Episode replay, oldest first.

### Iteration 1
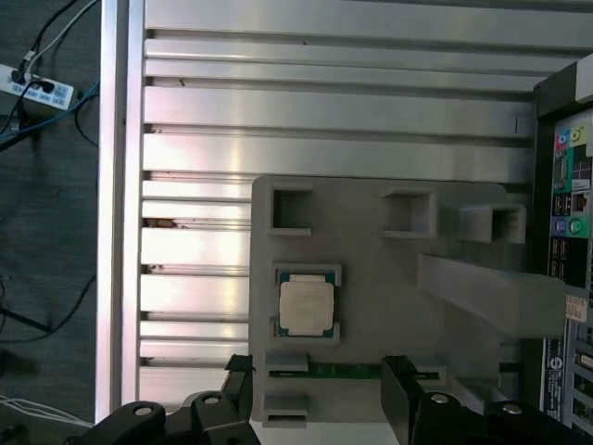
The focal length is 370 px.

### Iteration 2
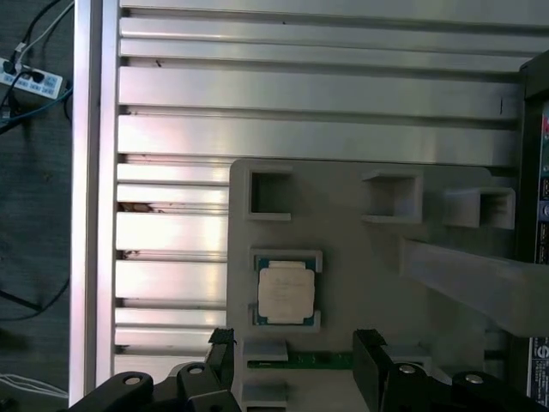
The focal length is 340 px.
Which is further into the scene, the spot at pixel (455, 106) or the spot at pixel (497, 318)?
Farther: the spot at pixel (455, 106)
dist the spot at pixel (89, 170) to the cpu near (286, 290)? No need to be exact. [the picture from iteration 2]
Around 0.19 m.
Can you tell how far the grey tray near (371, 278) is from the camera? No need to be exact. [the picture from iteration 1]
It's about 0.31 m away.
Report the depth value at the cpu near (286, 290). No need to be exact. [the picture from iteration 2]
Roughly 0.26 m from the viewpoint.
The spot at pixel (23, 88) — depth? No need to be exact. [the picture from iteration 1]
Around 1.07 m.
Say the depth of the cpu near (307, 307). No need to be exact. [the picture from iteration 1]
0.29 m.
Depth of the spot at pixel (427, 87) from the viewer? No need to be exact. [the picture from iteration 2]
Around 0.28 m.
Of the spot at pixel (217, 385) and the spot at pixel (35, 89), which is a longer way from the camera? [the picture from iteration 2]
The farther one is the spot at pixel (35, 89).
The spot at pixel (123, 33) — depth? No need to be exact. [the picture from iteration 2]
About 0.27 m from the camera.
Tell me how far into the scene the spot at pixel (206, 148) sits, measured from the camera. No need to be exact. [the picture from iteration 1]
About 0.31 m.
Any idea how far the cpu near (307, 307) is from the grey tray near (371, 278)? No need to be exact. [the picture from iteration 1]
They're about 0.06 m apart.
